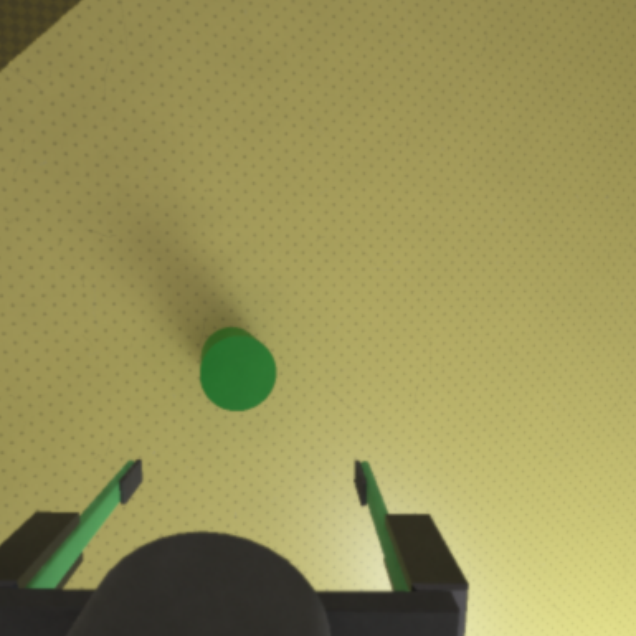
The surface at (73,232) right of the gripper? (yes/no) no
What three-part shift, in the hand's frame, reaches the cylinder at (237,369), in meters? 0.013 meters to the left, 0.031 meters up and 0.055 meters forward to get there.
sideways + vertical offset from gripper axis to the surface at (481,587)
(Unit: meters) Move the gripper 0.193 meters to the right and 0.202 meters down.
